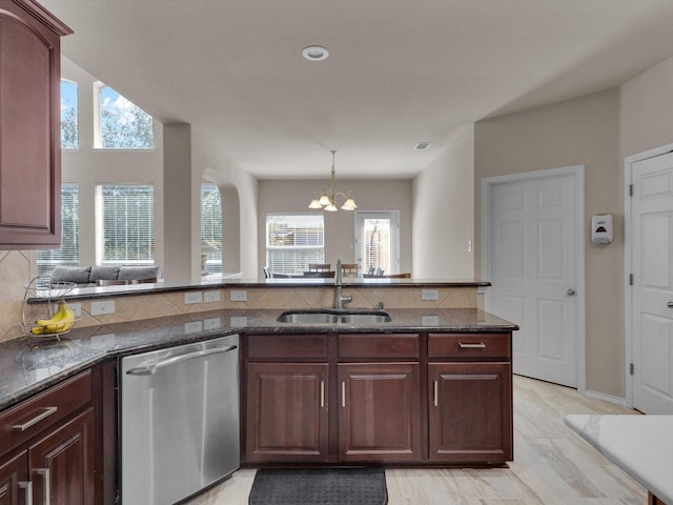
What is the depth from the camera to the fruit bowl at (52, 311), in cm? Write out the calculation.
Edge pixels: (48, 278), (48, 337)
Physical size across the view: about 28.7 cm
Size in the image = 337 - 278 = 59 px
Focal length: about 390 px
Depth = focal length * physical size / size in the image = 390 * 28.7 / 59 = 189.7 cm
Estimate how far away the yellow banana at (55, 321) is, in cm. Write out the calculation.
Edge pixels: (34, 335), (70, 307)
Physical size across the view: about 21.2 cm
Size in the image = sqrt((70 - 34)^2 + (335 - 307)^2) = 46 px
Depth = focal length * physical size / size in the image = 390 * 21.2 / 46 = 179.7 cm
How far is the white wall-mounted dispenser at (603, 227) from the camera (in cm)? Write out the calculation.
Edge pixels: (602, 214), (602, 244)
Physical size across the view: about 25.3 cm
Size in the image = 244 - 214 = 30 px
Depth = focal length * physical size / size in the image = 390 * 25.3 / 30 = 328.9 cm
